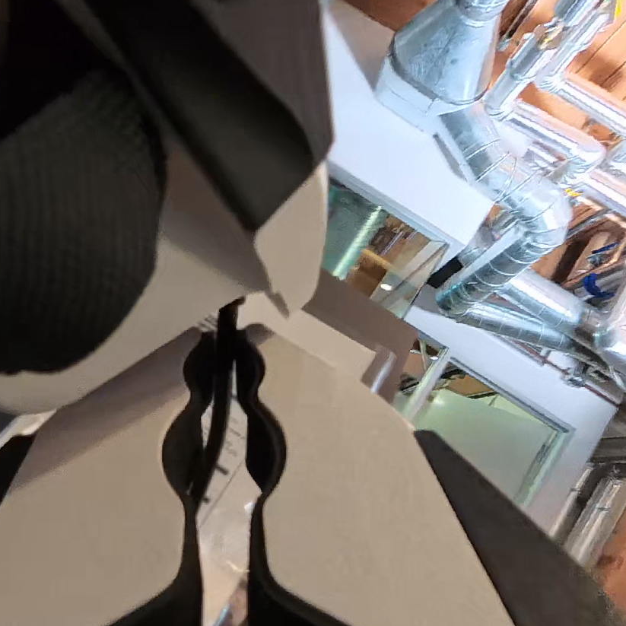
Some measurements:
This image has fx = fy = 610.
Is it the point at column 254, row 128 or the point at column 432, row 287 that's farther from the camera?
the point at column 432, row 287
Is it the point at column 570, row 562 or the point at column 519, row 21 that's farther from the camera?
the point at column 519, row 21
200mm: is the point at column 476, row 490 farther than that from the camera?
no
